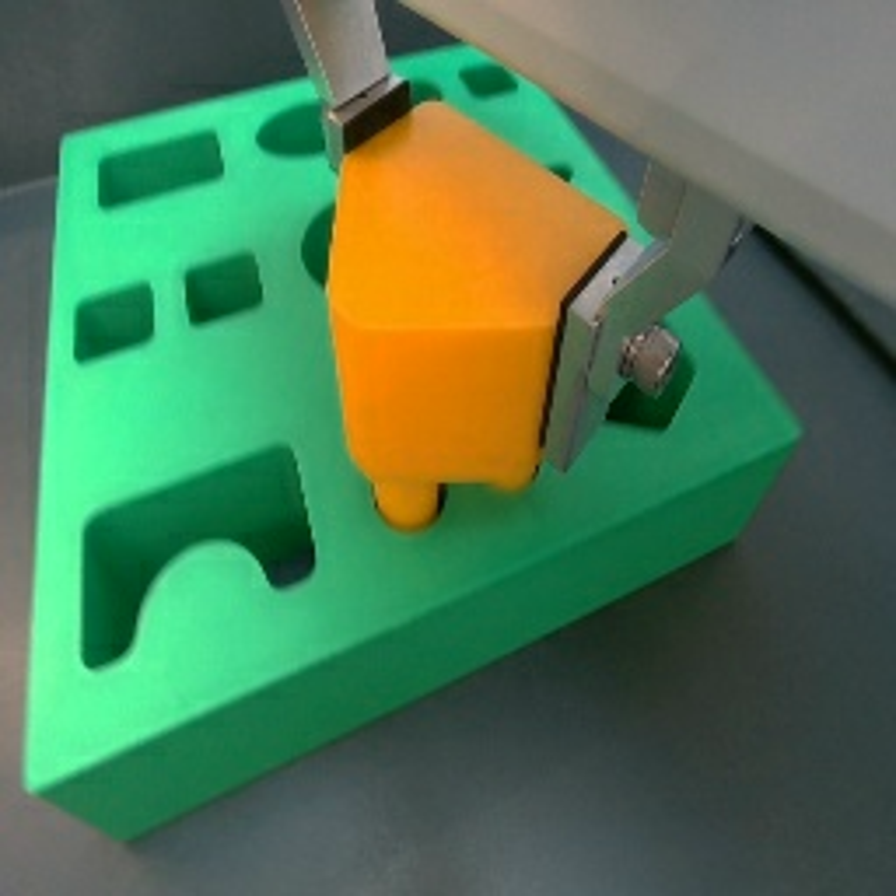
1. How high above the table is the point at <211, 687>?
4.9 centimeters.
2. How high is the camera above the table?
18.4 centimeters.
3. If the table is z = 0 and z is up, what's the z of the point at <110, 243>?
4.9 centimeters.
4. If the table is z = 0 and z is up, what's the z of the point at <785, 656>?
0.0 centimeters.
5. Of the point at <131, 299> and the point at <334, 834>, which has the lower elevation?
The point at <334, 834>.
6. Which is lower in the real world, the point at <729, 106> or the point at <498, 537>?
The point at <498, 537>.
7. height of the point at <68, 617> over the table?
4.9 centimeters.
